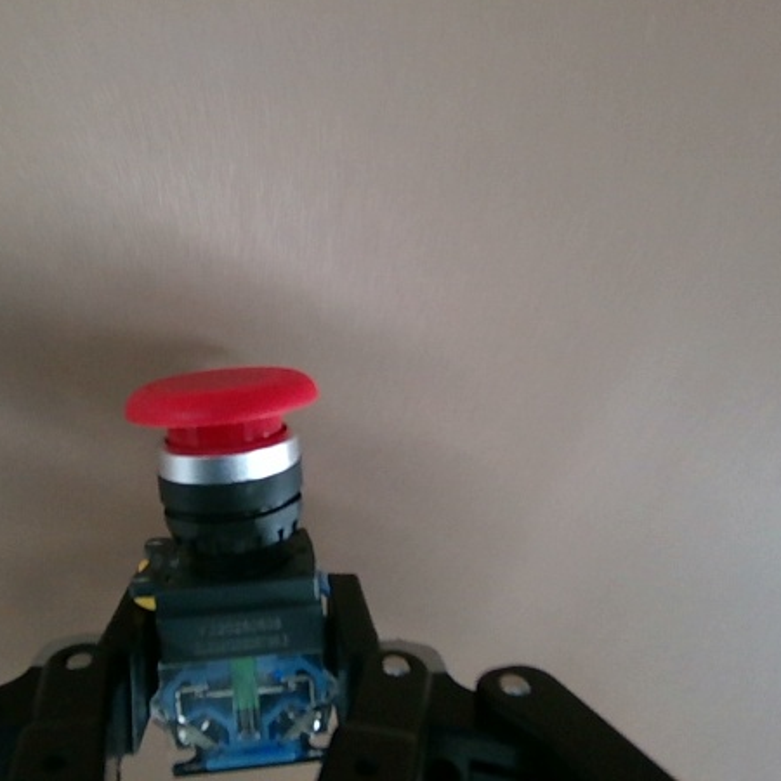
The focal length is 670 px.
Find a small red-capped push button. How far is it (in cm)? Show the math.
Location: (214, 412)
Edge pixels: (133, 421), (310, 401)
Apparent span = sqrt((310 - 133)^2 + (421 - 401)^2) = 178 px
True span ≈ 3.6 cm
Distance from the camera = focal length * true span / apparent span = 670 * 3.6 / 178 = 13.6 cm
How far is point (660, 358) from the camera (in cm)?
22.6
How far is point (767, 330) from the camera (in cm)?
23.0
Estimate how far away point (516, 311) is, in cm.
21.6
